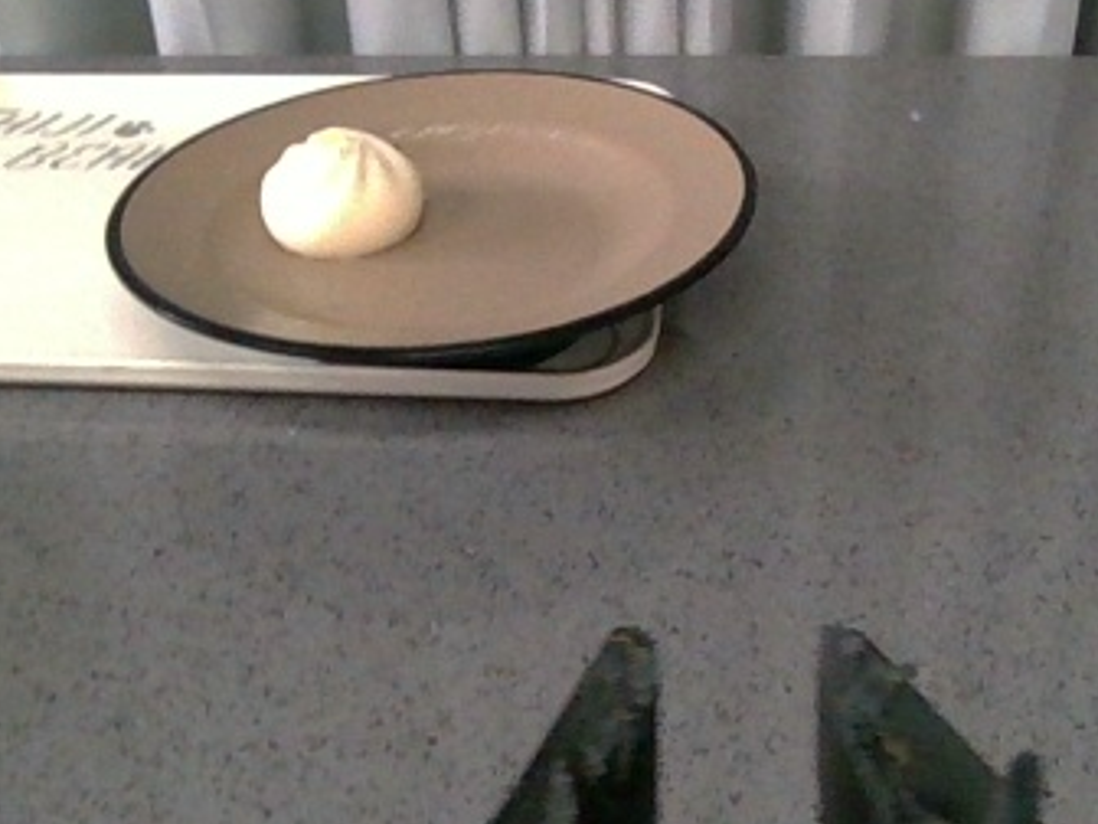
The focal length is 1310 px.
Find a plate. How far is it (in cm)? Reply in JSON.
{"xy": [583, 194], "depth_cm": 50.3}
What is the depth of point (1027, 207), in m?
0.55
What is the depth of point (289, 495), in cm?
39.4
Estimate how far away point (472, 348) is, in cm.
36.5
